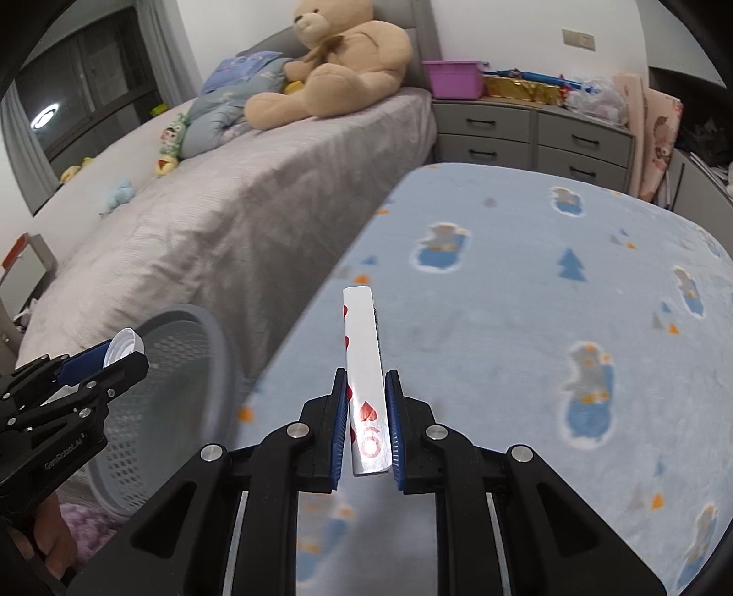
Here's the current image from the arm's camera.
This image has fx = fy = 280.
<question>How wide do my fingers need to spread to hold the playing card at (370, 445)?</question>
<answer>0.6 inches</answer>
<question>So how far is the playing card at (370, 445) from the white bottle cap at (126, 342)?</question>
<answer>7.2 inches</answer>
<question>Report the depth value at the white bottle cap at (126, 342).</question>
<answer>5.8 inches</answer>
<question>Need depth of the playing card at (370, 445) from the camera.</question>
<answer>3.7 inches</answer>
